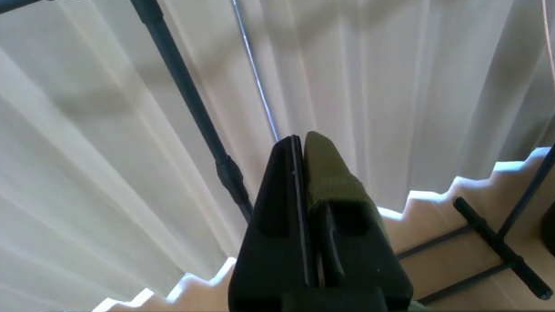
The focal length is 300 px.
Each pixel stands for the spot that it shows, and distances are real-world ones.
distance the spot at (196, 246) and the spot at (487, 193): ~114.2 centimetres
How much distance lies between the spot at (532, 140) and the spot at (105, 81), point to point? ~144.0 centimetres
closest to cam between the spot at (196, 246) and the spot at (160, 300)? The spot at (196, 246)
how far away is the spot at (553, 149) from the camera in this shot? ~70.4 centimetres
